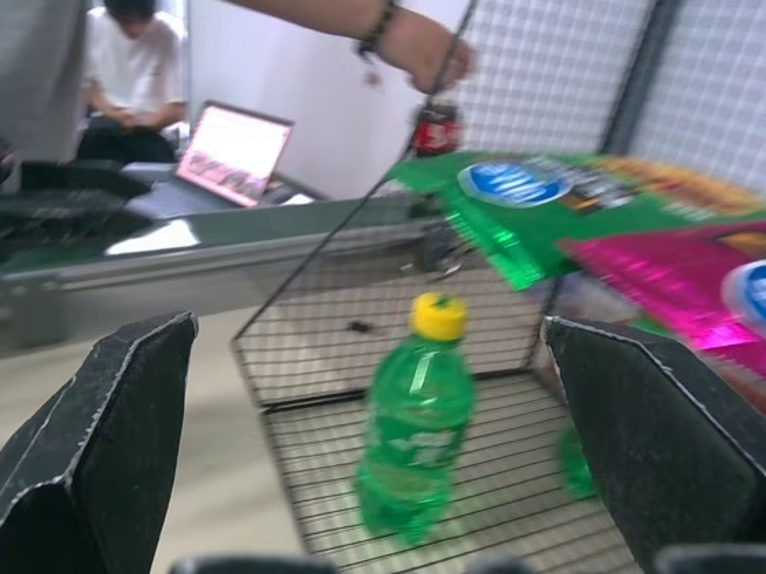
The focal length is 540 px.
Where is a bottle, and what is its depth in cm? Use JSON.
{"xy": [423, 383], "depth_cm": 31.0}
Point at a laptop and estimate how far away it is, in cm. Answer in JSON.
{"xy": [228, 164], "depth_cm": 120.3}
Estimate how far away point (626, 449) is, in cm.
7.8
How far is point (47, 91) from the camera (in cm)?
64.1
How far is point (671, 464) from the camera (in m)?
0.068
